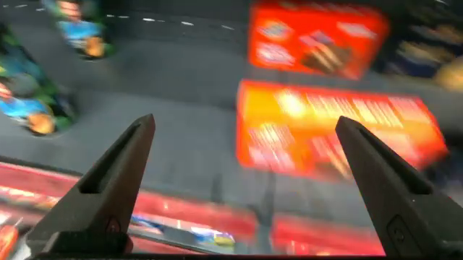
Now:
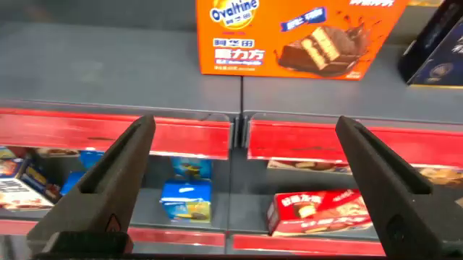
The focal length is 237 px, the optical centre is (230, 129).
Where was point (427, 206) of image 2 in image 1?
on the gripper
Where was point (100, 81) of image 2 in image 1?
[161, 165]
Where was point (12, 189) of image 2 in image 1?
hidden
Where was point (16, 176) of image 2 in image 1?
hidden
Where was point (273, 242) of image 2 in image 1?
out of view
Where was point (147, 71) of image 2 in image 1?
[199, 157]
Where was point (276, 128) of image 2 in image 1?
[302, 234]
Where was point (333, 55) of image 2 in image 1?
hidden
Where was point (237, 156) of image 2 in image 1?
hidden
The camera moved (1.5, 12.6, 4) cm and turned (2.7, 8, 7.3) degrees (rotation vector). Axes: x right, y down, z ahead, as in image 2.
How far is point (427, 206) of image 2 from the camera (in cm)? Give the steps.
Match in image 1: it moves with the camera, so can't triangulate
Estimated depth ≈ 7.2 cm
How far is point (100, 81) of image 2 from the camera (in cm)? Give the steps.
Match in image 1: (161, 165)
Lens distortion: small
Without the rotation = (161, 165) rotated by (-2.7, -8, -7.3) degrees = (129, 190)
Disparity in y = 190 − 81 = 109 px
Pixels from centre = 190 − 129 = 61 px
Depth = (focal length × move down − pixels from centre × move ahead) / disparity = (237 × 12.6 − 61 × 4) / 109 = (2986.2 − 244) / 109 = 2742.2 / 109 = 25.2 cm
